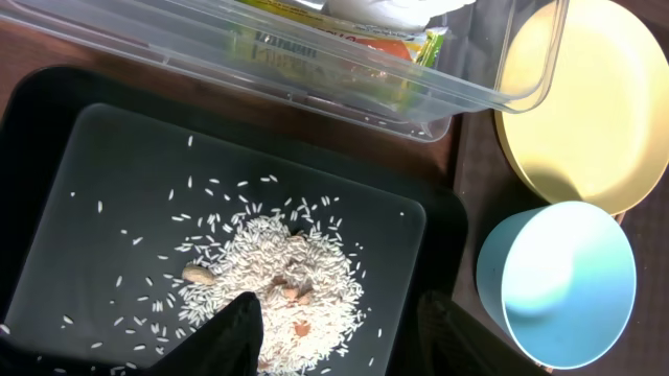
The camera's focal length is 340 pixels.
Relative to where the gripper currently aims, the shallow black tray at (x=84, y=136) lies sixteen centimetres to the left and one centimetre up.
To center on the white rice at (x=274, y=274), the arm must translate left.
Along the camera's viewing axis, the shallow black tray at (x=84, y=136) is twenty-one centimetres out.
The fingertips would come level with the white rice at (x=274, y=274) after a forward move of eleven centimetres.
